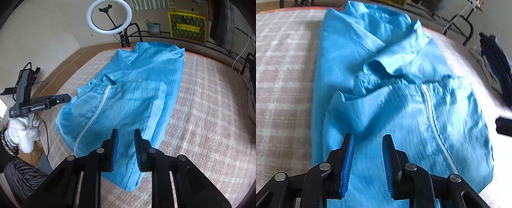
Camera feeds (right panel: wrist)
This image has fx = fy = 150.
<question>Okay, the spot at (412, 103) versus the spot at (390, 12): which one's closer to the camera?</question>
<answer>Should be the spot at (412, 103).</answer>
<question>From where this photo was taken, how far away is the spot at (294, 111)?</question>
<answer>That's 17.8 cm.</answer>
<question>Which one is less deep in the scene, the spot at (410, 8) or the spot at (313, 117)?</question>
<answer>The closer one is the spot at (313, 117).</answer>
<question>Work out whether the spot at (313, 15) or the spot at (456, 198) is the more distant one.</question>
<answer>The spot at (313, 15) is further away.</answer>
